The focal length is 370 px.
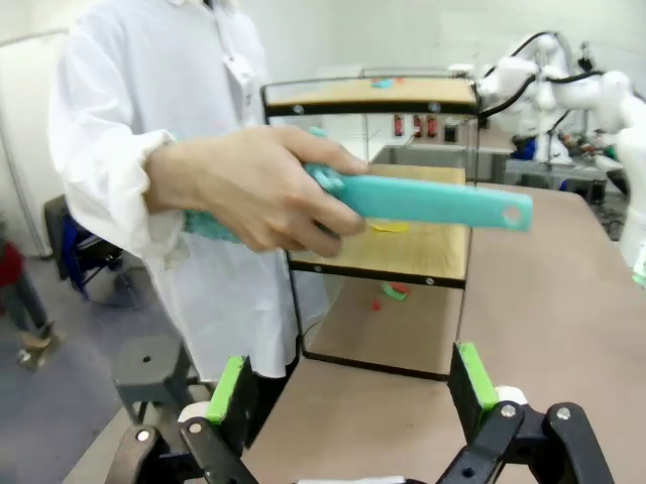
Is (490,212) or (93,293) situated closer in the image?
(490,212)

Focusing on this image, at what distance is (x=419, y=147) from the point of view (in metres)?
2.025

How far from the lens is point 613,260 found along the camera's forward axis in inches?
24.62

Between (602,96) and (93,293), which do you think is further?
(93,293)

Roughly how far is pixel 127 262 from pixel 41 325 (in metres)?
0.755

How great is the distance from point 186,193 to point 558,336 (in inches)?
21.15

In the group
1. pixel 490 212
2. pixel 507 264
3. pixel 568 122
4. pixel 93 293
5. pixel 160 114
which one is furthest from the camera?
pixel 568 122

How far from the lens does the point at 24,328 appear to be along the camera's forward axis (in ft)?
5.608

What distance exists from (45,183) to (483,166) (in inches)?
127.81

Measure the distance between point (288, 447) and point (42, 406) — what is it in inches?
68.19

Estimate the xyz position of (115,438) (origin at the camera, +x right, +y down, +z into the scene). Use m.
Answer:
(-0.867, 0.779, 1.181)

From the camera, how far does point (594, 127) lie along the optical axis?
2.340 meters

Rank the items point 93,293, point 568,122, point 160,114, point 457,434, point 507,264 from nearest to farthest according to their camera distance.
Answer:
1. point 457,434
2. point 160,114
3. point 507,264
4. point 93,293
5. point 568,122

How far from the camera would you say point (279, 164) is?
0.238 metres

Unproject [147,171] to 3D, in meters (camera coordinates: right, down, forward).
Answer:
(-0.145, -0.061, 0.268)

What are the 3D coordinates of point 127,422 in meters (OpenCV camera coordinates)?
(-0.834, 0.731, 1.250)

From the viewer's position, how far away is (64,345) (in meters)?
1.691

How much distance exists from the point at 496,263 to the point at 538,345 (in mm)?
231

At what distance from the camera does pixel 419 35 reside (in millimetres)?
2995

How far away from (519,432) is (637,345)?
56.1cm

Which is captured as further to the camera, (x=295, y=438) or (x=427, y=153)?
(x=427, y=153)

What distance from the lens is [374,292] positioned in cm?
62.5

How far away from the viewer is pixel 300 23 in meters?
2.669
